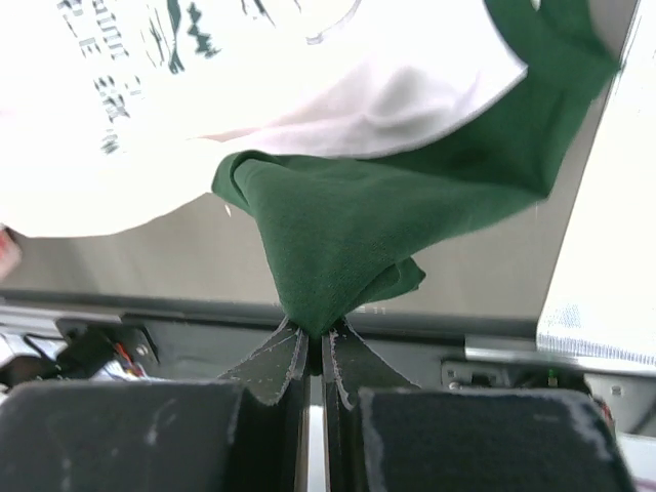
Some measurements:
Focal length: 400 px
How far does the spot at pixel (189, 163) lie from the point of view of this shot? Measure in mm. Looks like 397 millimetres.
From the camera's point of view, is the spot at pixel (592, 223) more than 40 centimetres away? No
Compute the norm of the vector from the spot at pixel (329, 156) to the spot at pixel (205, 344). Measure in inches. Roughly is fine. Around 13 inches, point to point.
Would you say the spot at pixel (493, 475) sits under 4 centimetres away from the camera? Yes
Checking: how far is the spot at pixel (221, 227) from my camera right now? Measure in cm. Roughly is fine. 43 centimetres or so.
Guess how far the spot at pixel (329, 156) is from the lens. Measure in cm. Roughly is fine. Roughly 35 centimetres from the viewpoint.
